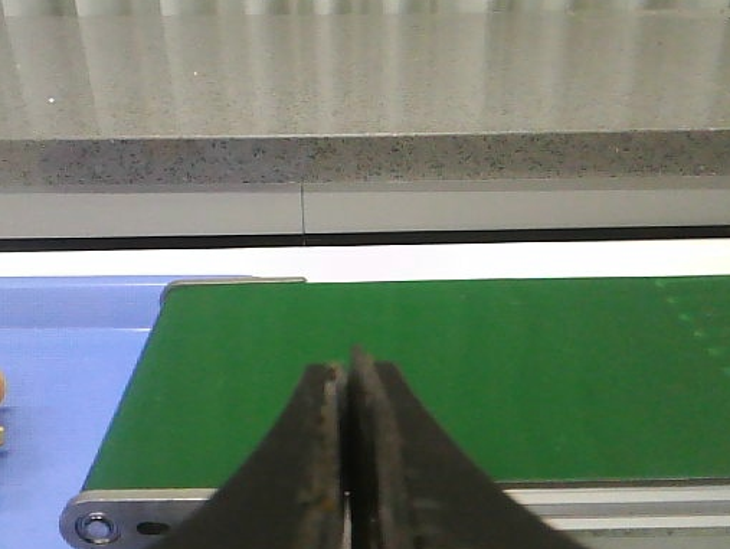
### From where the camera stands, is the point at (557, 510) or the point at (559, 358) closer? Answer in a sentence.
That would be the point at (557, 510).

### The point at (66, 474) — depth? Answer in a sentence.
The camera is 0.359 meters from the point at (66, 474).

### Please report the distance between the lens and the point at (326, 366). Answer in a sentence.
Its depth is about 0.118 meters.

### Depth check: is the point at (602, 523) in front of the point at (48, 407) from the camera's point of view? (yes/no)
yes

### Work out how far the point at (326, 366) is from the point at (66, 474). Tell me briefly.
About 0.294 meters, straight-line.

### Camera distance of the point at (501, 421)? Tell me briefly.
Depth: 0.293 meters.

